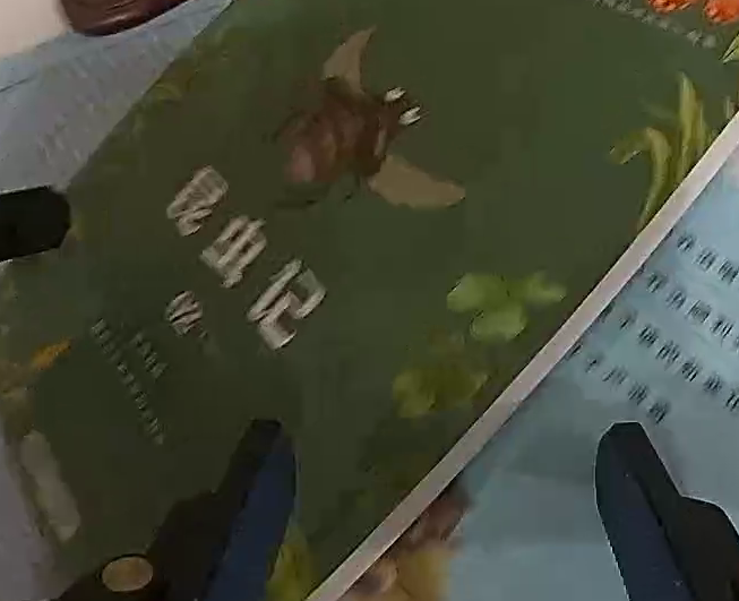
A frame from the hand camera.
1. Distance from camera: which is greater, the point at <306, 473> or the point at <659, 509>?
The point at <306, 473> is further.
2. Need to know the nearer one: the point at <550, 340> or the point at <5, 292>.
Closer: the point at <550, 340>
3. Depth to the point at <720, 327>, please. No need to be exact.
Roughly 12 cm from the viewpoint.
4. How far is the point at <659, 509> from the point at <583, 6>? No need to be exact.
Somewhere around 12 cm.
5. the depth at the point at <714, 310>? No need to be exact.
Approximately 12 cm.
